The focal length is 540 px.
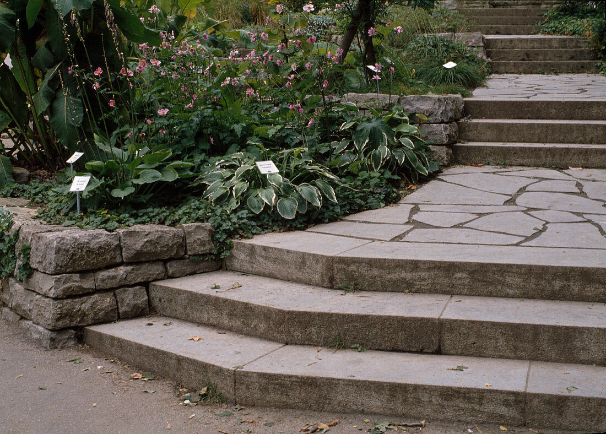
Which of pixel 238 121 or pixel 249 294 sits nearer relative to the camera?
pixel 249 294

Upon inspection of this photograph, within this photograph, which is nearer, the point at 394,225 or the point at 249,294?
the point at 249,294

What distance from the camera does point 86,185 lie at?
3539 mm

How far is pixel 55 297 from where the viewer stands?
3.27m

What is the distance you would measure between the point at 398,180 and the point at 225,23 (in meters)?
4.52

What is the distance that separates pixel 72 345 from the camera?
3.36 metres

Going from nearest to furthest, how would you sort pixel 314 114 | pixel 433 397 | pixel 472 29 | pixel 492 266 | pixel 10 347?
pixel 433 397
pixel 492 266
pixel 10 347
pixel 314 114
pixel 472 29

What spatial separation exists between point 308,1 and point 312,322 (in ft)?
17.8

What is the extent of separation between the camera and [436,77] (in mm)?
6312

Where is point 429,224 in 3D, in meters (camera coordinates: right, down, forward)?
(0.86, 0.05, 3.71)

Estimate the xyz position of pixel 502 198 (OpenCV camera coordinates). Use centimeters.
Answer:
(154, -14, 422)

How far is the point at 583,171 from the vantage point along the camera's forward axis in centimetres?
489

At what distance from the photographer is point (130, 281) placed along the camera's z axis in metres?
3.46

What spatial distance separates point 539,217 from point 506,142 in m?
1.86

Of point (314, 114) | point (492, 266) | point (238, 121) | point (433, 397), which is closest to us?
point (433, 397)

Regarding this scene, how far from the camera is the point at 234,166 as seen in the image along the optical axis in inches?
170

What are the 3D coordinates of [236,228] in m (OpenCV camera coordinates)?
(-0.45, 0.08, 3.66)

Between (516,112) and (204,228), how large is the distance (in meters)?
3.68

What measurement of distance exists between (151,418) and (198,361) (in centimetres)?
35

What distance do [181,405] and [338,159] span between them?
2413mm

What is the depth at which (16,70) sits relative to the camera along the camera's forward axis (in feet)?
15.0

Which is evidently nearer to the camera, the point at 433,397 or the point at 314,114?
the point at 433,397

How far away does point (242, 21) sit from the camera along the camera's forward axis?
10875mm
